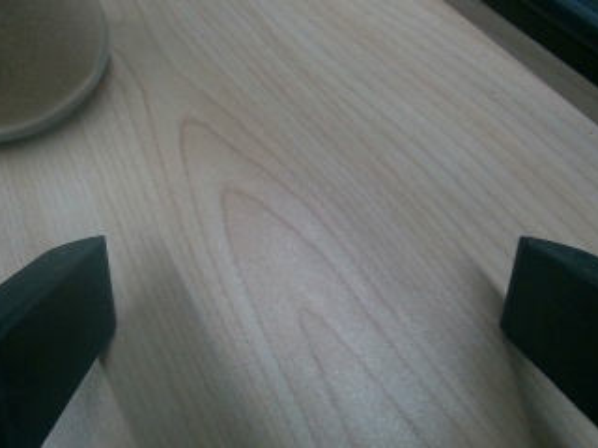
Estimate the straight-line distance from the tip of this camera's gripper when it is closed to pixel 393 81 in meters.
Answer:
0.053

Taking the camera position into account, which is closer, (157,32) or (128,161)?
(128,161)

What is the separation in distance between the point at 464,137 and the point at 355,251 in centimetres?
4.5

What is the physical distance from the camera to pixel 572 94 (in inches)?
4.56

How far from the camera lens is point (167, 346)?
77mm

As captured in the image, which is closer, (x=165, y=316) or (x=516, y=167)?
(x=165, y=316)

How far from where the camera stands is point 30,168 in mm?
95

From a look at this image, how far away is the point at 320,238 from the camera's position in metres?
0.090

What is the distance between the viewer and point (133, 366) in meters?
0.075

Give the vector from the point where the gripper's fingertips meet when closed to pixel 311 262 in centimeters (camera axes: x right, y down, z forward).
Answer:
(0.2, 0.2, -2.6)

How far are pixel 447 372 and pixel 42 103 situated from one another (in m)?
0.102

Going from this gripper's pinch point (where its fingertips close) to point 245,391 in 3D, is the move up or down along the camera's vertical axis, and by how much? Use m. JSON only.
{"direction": "down", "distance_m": 0.024}

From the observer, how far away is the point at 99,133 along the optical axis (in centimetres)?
10.2

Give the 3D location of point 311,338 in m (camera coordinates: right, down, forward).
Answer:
(0.002, 0.022, 0.079)

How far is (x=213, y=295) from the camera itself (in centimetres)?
8.2

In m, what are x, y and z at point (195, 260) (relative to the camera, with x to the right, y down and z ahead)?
(-0.022, 0.008, 0.086)

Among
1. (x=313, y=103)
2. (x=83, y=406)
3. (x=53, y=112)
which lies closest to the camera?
(x=83, y=406)

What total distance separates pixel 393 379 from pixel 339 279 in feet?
0.071

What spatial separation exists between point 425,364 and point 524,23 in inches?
4.20

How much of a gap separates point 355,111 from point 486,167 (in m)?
0.035

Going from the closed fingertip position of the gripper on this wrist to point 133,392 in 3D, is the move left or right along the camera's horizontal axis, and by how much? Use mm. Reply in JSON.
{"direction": "left", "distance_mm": 31}

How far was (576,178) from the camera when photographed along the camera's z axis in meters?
0.102

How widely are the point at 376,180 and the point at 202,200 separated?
4.1cm

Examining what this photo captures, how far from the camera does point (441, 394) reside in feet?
0.249

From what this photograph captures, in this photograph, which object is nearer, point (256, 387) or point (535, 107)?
point (256, 387)

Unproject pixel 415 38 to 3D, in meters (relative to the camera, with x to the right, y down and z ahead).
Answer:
(0.035, -0.056, 0.125)

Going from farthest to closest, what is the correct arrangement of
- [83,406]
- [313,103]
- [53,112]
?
[313,103], [53,112], [83,406]
